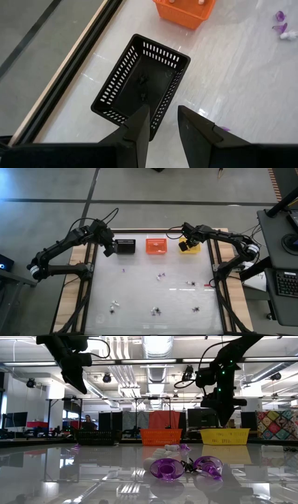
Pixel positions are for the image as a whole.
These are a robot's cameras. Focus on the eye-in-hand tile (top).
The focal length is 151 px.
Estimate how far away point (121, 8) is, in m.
0.35
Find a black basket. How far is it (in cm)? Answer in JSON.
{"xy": [121, 77], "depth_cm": 29.0}
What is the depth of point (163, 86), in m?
0.30
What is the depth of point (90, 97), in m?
0.31
